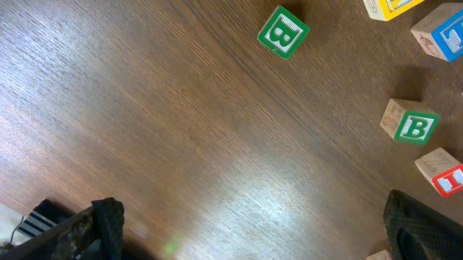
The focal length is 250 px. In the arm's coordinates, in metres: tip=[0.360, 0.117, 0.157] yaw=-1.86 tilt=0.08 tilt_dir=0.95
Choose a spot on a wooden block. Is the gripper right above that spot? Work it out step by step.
Wooden block: at (444, 172)
Spot straight below the gripper: (259, 86)
Gap right in the picture ≈ 0.181 m
Gap up in the picture ≈ -0.070 m
Picture right, in the arm's axes = (cos(yaw), sin(yaw)) = (cos(-1.86), sin(-1.86)) = (-0.285, -0.958)
Picture up, in the arm's axes = (-sin(yaw), cos(yaw)) = (0.958, -0.285)
Move = gap right × picture right + gap up × picture up = 0.181 × (-0.285, -0.958) + (-0.070) × (0.958, -0.285) = (-0.119, -0.153) m
New position = tip + move = (0.360, 0.117) + (-0.119, -0.153) = (0.241, -0.036) m
Distance to move = √((-0.119)² + (-0.153)²) = 0.194 m
Lined up (within 0.02 m)? 0.194 ≥ 0.02, so no
